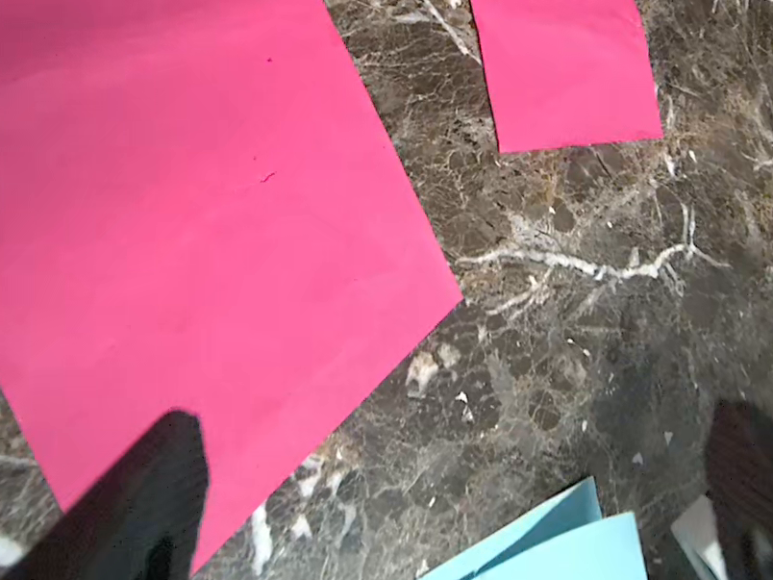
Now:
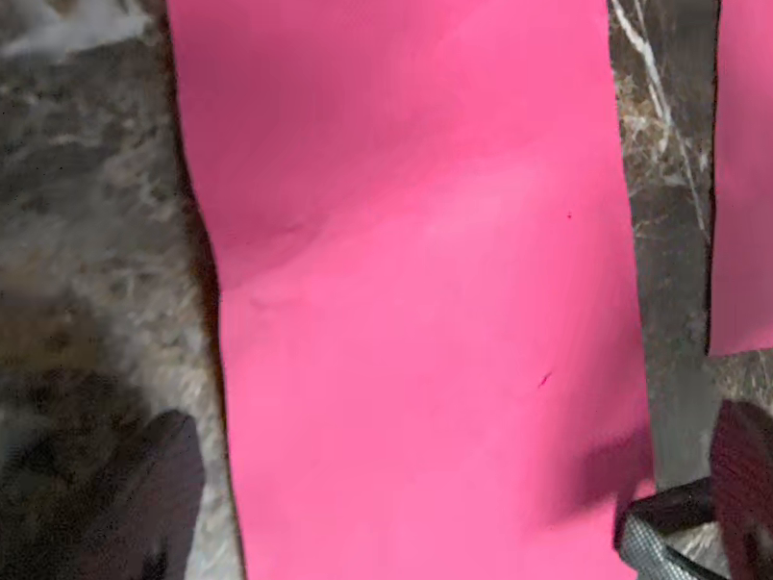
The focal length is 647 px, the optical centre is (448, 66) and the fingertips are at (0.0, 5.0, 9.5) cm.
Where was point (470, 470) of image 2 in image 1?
[190, 241]
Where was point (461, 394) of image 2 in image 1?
[158, 186]
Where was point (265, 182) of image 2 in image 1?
out of view
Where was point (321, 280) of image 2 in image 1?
out of view
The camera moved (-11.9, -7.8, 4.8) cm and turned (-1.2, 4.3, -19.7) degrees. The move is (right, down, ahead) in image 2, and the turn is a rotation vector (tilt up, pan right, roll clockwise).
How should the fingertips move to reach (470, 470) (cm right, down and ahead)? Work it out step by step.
Match in image 1: (190, 241)
Lens distortion: small
With the camera's turn undone = (190, 241) rotated by (1.2, -4.3, 19.7) degrees = (90, 124)
Disparity in x = 90 − 470 = -380 px
Pixels from centre = 90 − 448 = -358 px
Depth = (focal length × move right − pixels from centre × move ahead) ÷ disparity = (647 × (-11.9) − (-358) × 4.8) ÷ (-380) = (-7699.3 − (-1718.4)) ÷ (-380) = -5980.9 ÷ (-380) = 15.7 cm
Right of the camera ≈ 0.5 cm
Down from the camera ≈ 9.2 cm
Offset = (right, down, depth) − fingertips = (0.5, 9.2, 15.7) − (0.0, 5.0, 9.5) = (0.5, 4.2, 6.2) cm
Would closing now pinch that exact spot? no
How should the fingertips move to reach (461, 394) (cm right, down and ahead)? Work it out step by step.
Match in image 1: (158, 186)
Lens distortion: small
With the camera's turn undone = (158, 186) rotated by (1.2, -4.3, 19.7) degrees = (77, 60)
Disparity in x = 77 − 461 = -384 px
Pixels from centre = 77 − 448 = -371 px
Depth = (focal length × move right − pixels from centre × move ahead) ÷ disparity = (647 × (-11.9) − (-371) × 4.8) ÷ (-384) = (-7699.3 − (-1780.8)) ÷ (-384) = -5918.5 ÷ (-384) = 15.4 cm
Right of the camera ≈ 0.3 cm
Down from the camera ≈ 7.3 cm
Offset = (right, down, depth) − fingertips = (0.3, 7.3, 15.4) − (0.0, 5.0, 9.5) = (0.3, 2.3, 5.9) cm
Would closing now pinch that exact spot? no
